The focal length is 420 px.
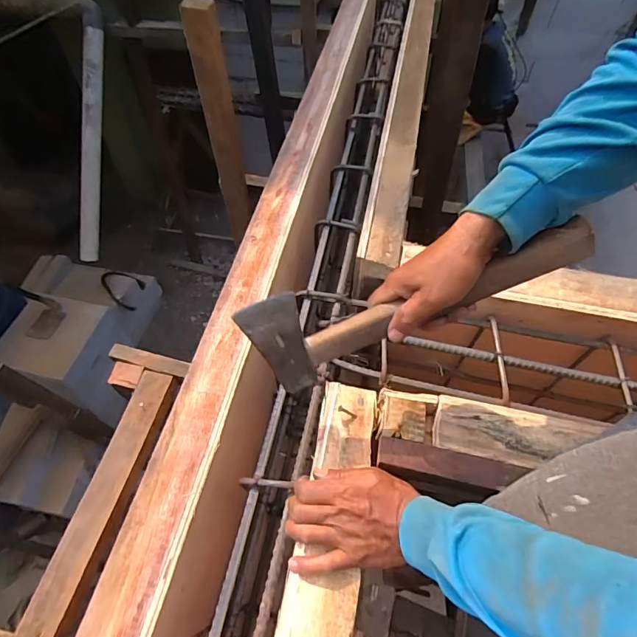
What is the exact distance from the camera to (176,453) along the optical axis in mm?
494

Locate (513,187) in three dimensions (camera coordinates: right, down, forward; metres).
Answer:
(0.165, -0.112, 0.356)

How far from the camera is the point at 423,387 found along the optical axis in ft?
1.918

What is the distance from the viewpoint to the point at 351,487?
0.440m

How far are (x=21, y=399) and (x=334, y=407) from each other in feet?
7.977

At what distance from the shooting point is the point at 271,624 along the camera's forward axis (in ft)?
1.467

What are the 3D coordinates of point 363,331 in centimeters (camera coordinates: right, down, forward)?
(4.5, 1.2, 43.3)

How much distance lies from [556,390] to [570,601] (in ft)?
1.892

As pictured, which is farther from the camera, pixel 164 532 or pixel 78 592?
pixel 78 592

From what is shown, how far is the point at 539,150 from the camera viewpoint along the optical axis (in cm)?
34.9

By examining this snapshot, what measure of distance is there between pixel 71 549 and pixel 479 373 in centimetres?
81.7

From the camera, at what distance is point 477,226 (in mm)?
367

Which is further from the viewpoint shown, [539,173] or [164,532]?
[164,532]

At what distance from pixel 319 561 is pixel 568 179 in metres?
0.410

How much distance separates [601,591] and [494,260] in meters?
0.252

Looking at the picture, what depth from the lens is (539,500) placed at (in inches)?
15.74

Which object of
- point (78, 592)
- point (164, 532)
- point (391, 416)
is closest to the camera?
point (164, 532)

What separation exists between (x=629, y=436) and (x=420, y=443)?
0.196 meters

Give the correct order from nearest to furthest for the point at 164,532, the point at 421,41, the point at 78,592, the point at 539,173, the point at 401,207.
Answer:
the point at 539,173 → the point at 164,532 → the point at 401,207 → the point at 78,592 → the point at 421,41

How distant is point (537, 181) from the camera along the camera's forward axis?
1.143 ft

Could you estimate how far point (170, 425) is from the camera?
0.505 metres

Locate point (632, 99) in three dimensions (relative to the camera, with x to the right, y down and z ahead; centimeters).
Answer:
(24.1, -16.9, 31.8)
